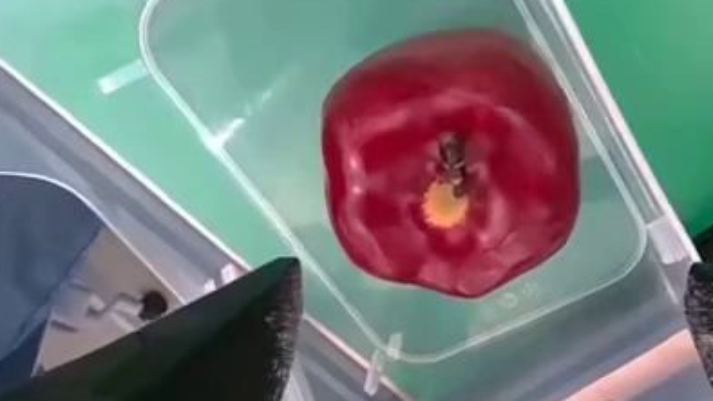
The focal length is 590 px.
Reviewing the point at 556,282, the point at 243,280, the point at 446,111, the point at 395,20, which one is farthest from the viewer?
the point at 556,282

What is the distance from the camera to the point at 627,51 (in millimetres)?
180

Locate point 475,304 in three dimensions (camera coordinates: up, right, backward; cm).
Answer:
(-4.3, 5.0, -24.2)

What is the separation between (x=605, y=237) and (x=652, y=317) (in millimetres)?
34

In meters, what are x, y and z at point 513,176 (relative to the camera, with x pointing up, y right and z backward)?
(0.005, 0.034, -0.124)

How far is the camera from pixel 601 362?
8.32 inches

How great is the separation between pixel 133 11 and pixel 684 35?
188mm

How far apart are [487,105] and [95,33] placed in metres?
0.17

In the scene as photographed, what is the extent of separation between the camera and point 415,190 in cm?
13.2

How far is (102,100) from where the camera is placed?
0.782 feet

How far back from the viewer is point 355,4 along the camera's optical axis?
0.641 ft

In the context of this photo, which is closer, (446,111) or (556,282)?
(446,111)

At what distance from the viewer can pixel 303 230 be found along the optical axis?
246 mm

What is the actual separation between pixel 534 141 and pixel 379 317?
0.507 ft

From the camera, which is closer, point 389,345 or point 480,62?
point 480,62

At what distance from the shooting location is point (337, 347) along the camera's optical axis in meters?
0.25

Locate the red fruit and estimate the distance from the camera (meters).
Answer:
(449, 163), 0.126 meters

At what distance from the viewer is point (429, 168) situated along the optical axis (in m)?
0.13
